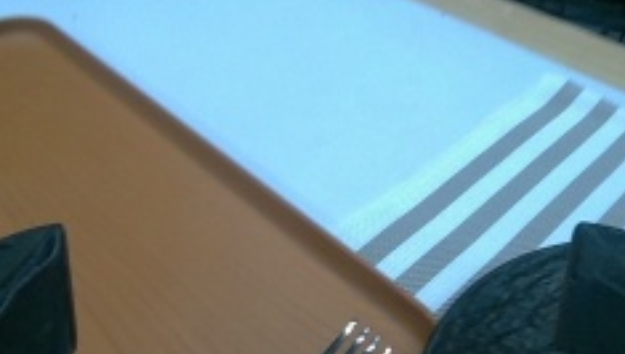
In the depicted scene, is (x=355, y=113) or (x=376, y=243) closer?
(x=376, y=243)

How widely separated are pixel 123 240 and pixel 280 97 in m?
0.144

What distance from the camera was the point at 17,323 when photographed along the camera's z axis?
2.64 inches

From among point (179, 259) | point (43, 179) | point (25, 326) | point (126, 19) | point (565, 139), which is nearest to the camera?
point (25, 326)

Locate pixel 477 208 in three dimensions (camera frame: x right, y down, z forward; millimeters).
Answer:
(82, 16, 298)

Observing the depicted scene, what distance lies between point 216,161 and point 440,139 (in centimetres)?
12.9

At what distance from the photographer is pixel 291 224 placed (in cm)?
27.1

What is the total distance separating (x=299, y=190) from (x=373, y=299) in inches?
3.13

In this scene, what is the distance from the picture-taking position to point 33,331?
2.80 inches

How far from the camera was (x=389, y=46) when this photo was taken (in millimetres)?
416

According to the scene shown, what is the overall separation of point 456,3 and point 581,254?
1.399 ft

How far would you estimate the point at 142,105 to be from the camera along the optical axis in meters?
0.335

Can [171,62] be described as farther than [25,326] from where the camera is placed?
Yes

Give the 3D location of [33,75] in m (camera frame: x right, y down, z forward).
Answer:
(-0.181, -0.066, 0.364)

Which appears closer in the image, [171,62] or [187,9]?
[171,62]

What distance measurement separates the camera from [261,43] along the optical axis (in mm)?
410

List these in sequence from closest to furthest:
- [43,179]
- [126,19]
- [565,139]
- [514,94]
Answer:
[43,179] → [565,139] → [514,94] → [126,19]

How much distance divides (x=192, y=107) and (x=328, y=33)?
0.127 metres

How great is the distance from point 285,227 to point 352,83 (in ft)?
0.456

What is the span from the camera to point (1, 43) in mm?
391

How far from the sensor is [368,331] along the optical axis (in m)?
0.235

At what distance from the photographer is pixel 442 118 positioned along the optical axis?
13.96 inches

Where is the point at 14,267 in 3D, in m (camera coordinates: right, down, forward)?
(-0.039, 0.012, 0.072)
